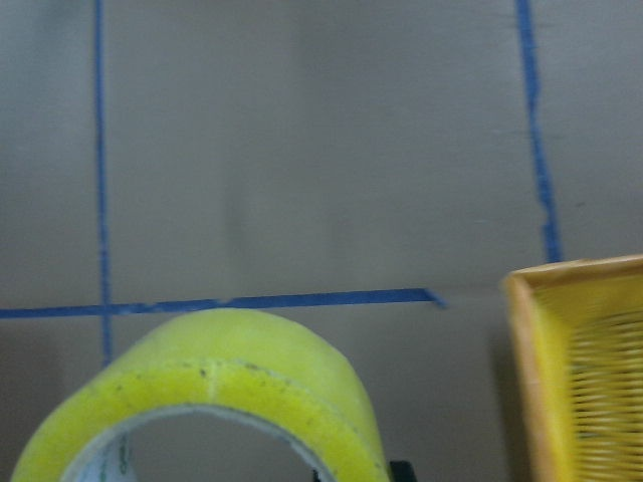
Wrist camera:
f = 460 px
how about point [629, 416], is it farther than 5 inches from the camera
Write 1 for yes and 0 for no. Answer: 1
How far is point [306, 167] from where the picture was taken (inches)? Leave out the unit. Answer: 15.6
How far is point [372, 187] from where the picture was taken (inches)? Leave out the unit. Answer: 14.8
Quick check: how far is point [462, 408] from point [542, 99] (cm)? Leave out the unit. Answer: 23.3
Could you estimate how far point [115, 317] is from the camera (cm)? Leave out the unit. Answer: 45.0
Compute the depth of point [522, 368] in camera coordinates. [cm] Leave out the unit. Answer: 26.3
